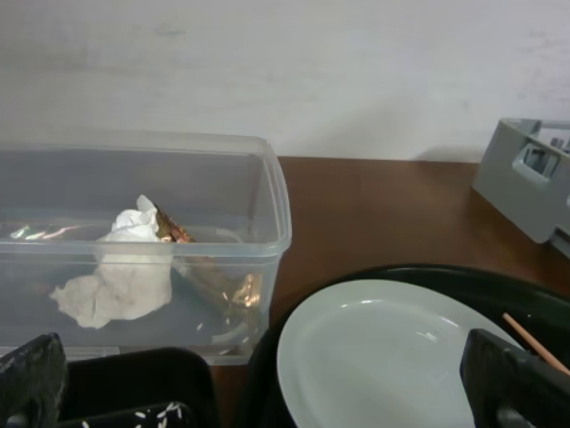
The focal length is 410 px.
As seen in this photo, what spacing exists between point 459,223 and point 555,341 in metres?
0.191

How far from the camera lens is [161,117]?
57.4 centimetres

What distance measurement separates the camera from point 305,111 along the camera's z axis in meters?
0.606

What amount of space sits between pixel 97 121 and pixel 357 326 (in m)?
0.451

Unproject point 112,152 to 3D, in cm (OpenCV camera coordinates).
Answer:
(-16.7, -5.9, 38.9)

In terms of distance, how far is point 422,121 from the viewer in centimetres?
64.6

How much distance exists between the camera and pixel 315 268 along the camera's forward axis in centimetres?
40.6

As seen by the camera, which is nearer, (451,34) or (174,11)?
(174,11)

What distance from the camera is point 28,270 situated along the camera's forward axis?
233 mm

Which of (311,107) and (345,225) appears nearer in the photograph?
(345,225)

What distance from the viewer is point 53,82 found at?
1.721ft

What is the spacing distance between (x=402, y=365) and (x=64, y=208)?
0.351 m

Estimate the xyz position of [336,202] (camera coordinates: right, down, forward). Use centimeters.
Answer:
(6.6, -1.5, 53.1)

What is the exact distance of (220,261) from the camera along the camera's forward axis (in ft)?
0.794

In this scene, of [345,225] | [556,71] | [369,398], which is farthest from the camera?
[556,71]

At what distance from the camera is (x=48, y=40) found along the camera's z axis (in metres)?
0.499

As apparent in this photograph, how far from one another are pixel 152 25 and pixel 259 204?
0.308 m

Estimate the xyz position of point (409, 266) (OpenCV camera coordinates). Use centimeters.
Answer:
(11.5, 4.9, 38.6)

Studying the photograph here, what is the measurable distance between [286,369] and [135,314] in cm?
10.5

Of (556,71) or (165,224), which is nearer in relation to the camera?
(165,224)

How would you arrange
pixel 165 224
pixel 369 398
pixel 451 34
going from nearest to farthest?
pixel 369 398, pixel 165 224, pixel 451 34

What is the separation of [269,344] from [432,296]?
15.0 centimetres

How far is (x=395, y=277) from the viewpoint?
1.245 ft
